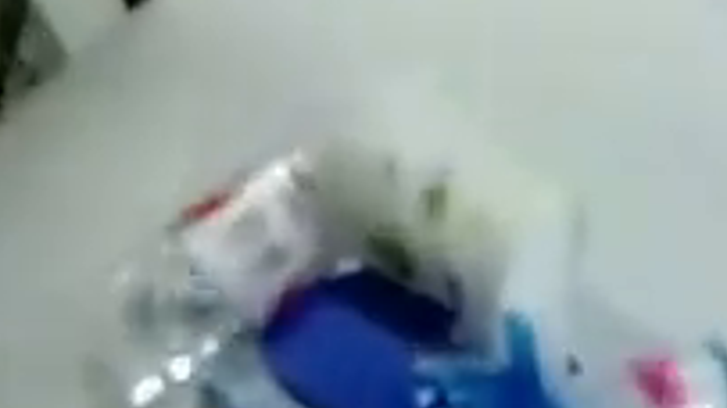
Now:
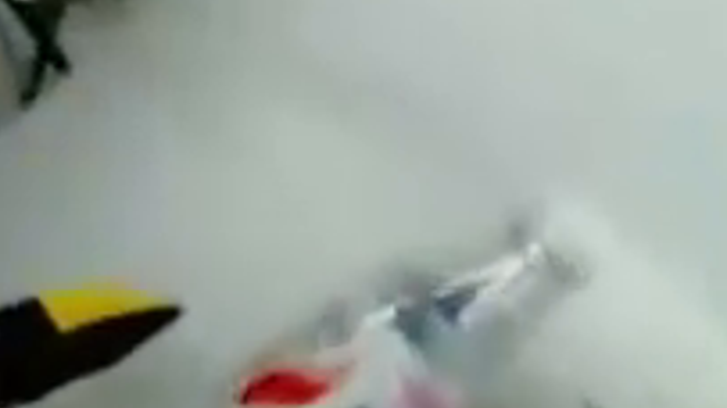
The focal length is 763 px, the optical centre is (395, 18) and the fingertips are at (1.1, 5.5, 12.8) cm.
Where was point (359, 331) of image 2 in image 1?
[252, 174]
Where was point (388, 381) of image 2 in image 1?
[268, 192]
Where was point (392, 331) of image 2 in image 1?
[277, 169]
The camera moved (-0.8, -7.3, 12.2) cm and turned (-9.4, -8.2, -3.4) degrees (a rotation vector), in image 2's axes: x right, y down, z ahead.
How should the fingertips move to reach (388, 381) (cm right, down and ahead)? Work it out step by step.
Same point in image 1: (268, 192)
Lens distortion: too large to triangulate
Estimated depth ≈ 17.3 cm
Right of the camera ≈ -0.2 cm
Down from the camera ≈ 9.0 cm
Offset = (right, down, depth) - fingertips = (-0.2, 9.0, 17.3) - (1.1, 5.5, 12.8) = (-1.3, 3.5, 4.5) cm
Would closing now pinch that exact spot? no
